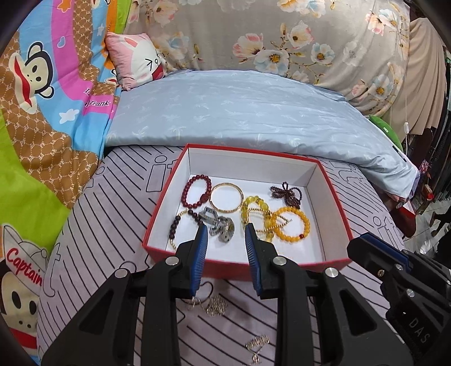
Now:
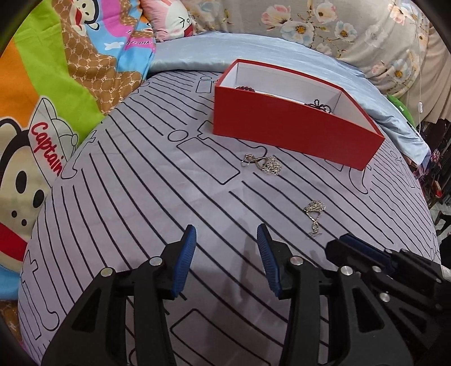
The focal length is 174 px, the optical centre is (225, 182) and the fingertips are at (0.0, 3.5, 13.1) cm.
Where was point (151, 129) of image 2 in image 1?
[104, 257]
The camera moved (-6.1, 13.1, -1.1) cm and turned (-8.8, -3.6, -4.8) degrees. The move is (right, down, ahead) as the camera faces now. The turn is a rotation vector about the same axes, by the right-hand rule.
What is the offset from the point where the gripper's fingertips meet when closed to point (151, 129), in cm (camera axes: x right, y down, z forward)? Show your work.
Match in image 1: (104, 257)
Lens distortion: too large to triangulate
Depth ≈ 21.1 cm
Right of the camera ≈ -9.9 cm
Down from the camera ≈ -7.1 cm
Offset = (right, down, depth) - fingertips = (-9.9, -7.1, 21.1) - (0.0, 3.5, 13.1) = (-9.9, -10.6, 8.0) cm
Between the fingers? no
